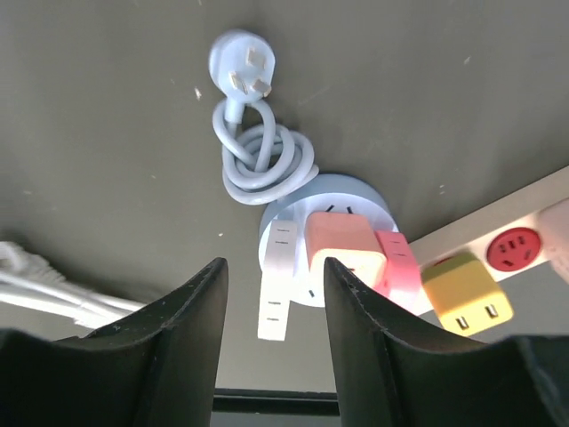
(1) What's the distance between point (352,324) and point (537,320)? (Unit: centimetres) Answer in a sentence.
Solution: The actual distance between point (352,324) and point (537,320) is close to 31.5 centimeters.
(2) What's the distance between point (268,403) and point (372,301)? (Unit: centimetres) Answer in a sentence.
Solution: The actual distance between point (268,403) and point (372,301) is close to 35.1 centimeters.
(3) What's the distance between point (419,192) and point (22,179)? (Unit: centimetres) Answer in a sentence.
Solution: The actual distance between point (419,192) and point (22,179) is close to 29.2 centimeters.
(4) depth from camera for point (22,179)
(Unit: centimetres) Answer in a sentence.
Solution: Along the camera's viewing axis, point (22,179) is 25.5 centimeters out.
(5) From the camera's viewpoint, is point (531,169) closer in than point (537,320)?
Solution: Yes.
